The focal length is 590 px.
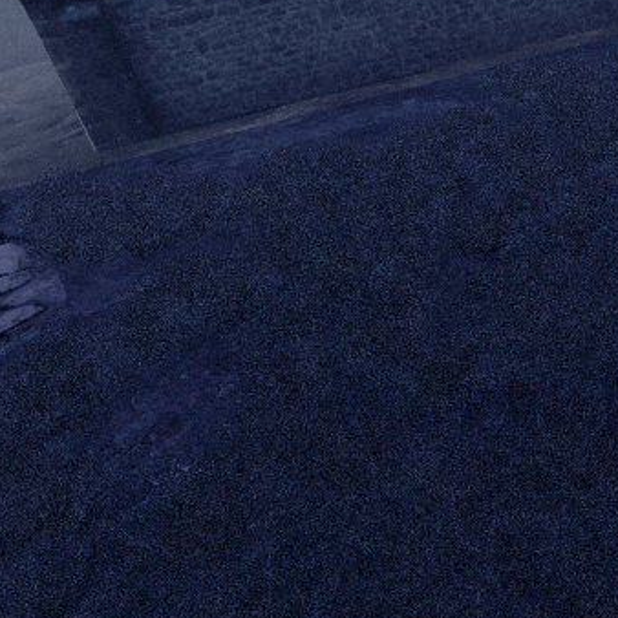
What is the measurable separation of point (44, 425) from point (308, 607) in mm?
2968

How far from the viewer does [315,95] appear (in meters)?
12.5

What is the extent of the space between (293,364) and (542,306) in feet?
6.45

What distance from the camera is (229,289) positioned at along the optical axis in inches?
242

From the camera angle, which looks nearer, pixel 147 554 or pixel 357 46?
pixel 147 554

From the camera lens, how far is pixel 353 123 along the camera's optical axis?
10.4 m

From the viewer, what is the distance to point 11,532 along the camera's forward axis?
4.53 m

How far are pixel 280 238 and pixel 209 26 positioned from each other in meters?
7.05

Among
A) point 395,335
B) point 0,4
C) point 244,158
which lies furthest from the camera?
point 0,4

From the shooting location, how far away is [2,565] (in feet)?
13.1

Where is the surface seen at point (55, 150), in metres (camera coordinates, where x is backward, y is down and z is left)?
(-13.89, -3.58, 5.46)

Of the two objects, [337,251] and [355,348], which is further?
[337,251]

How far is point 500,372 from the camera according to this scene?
4.07 meters

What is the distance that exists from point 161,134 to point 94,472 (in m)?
9.56

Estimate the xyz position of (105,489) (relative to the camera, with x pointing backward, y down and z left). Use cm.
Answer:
(-451, 124, 137)

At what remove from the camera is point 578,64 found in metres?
8.56

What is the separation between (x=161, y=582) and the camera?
3.71 metres

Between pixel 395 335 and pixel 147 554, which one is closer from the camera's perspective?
pixel 147 554

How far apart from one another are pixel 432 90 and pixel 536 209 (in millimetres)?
5954

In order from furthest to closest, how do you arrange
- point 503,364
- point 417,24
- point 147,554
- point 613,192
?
point 417,24 > point 613,192 > point 503,364 > point 147,554

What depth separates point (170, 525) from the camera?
4029mm

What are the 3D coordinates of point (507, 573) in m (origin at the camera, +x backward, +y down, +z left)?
(-3.03, 1.37, -1.05)

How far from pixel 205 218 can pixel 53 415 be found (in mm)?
3660
